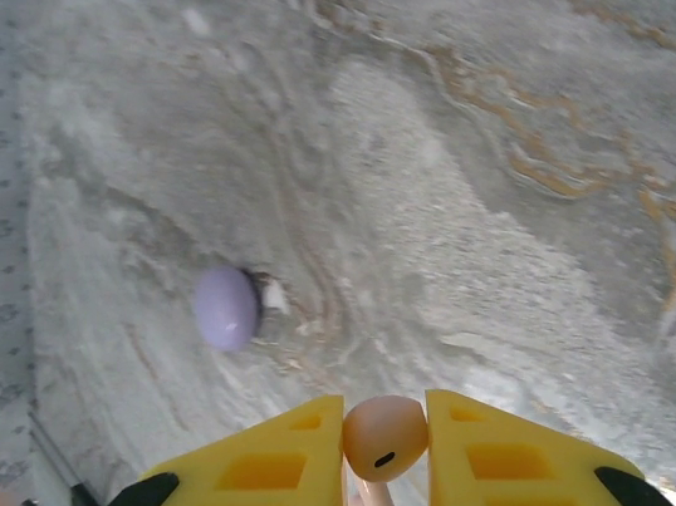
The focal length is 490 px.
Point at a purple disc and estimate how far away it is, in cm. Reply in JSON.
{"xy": [225, 299], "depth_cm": 27.0}
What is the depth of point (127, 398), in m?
0.43
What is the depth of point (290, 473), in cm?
7.2
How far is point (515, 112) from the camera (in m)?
0.17
